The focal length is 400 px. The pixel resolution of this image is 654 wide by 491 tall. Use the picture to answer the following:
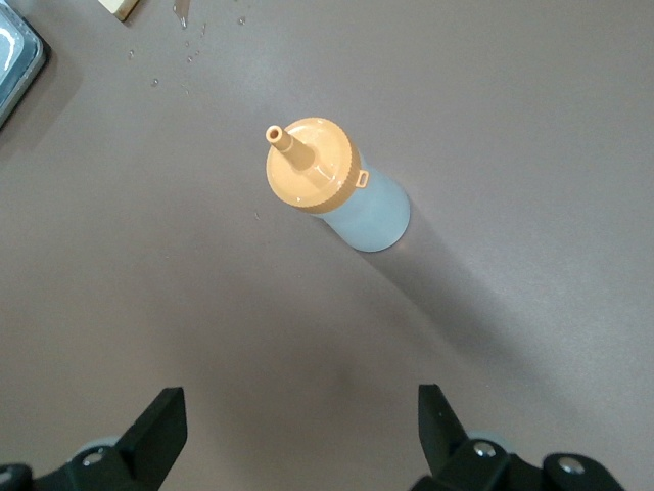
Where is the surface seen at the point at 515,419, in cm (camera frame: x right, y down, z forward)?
(14.8, 13.7, 31.2)

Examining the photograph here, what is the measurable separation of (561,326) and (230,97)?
396 millimetres

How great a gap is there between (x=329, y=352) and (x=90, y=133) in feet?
1.390

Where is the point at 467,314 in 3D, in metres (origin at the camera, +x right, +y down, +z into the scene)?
(0.117, 0.057, 0.333)

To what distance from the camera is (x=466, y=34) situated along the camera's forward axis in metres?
0.359

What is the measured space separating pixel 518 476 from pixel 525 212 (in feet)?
0.880

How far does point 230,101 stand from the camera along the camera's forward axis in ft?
1.449

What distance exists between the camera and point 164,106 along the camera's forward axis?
0.475m

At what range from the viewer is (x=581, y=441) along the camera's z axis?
0.295m

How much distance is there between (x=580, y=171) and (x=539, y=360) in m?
0.155

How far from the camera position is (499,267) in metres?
0.329

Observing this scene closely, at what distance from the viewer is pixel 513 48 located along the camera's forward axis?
0.344 meters

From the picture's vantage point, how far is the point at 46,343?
1.633 ft

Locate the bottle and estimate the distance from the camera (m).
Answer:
(341, 195), 0.226 m

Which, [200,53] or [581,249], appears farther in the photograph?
[200,53]

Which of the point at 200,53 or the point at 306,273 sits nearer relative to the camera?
the point at 306,273

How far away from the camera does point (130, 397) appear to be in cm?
44.4
